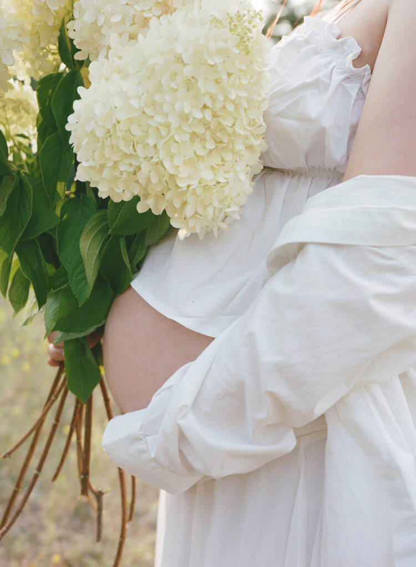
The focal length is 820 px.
What is the distance between the camera and the rolled sleeve cuff?
A: 45.4 cm B: 90.1 cm

B

distance from camera to the white dress bodice at (279,187)?
A: 95.9 cm B: 58.2 cm

A

quick check: the surface at (305,335) or the green leaf at (72,242) closer to cam?
A: the green leaf at (72,242) B: the surface at (305,335)

B

please estimate depth for the surface at (363,183)
A: 116.5 cm B: 57.0 cm C: 39.8 cm D: 81.5 cm

D

In three-dimensional space, how far apart are the white dress bodice at (279,187) and the rolled sleeve cuff at (139,453)?
A: 316.9 cm B: 34.5 cm C: 151.3 cm D: 72.2 cm

B

distance from camera to the surface at (214,0)?
A: 144.3 cm B: 50.8 cm C: 85.6 cm D: 30.1 cm

C

